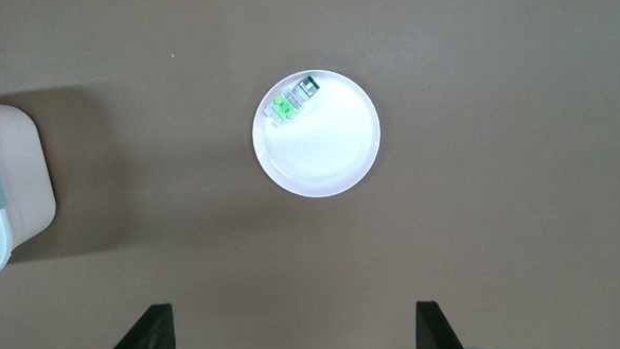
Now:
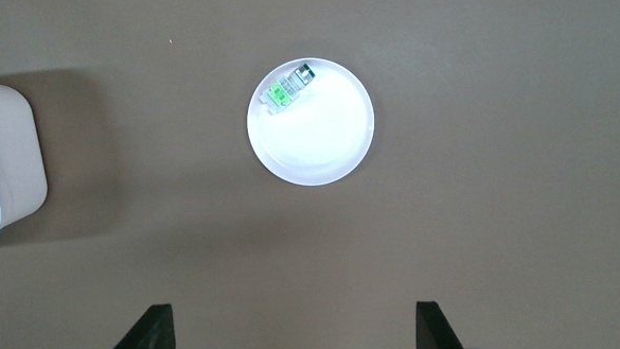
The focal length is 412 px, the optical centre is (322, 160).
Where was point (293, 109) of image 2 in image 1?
[298, 121]
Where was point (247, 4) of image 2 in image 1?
[249, 17]
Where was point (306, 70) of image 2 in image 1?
[311, 82]
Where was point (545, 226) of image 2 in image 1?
[552, 230]
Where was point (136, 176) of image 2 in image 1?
[143, 191]
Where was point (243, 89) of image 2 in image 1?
[247, 102]
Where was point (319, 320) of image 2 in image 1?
[329, 327]
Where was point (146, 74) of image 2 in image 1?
[150, 90]
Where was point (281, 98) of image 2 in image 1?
[286, 111]
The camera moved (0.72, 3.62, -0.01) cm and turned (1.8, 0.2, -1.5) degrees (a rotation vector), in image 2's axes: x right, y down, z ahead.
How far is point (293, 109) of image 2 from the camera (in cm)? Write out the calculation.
Same point in image 1: (298, 121)
Lens distortion: small
Corrected for the turn = (298, 121) rotated by (-1.8, -0.2, 1.5) degrees = (297, 133)
Parallax in y = 133 − 109 = 24 px
Pixels from centre = 133 − 160 = -27 px
Depth = (focal length × move down − pixels from centre × move ahead) / parallax = (412 × 3.62 − (-27) × (-0.01)) / 24 = (1491.44 − 0.27) / 24 = 1491.17 / 24 = 62.1 cm
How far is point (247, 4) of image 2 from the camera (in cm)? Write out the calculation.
Same point in image 1: (249, 17)
Lens distortion: small
Corrected for the turn = (249, 17) rotated by (-1.8, -0.2, 1.5) degrees = (252, 29)
Parallax in y = 29 − 4 = 25 px
Pixels from centre = 29 − 160 = -131 px
Depth = (focal length × move down − pixels from centre × move ahead) / parallax = (412 × 3.62 − (-131) × (-0.01)) / 25 = (1491.44 − 1.31) / 25 = 1490.13 / 25 = 59.6 cm
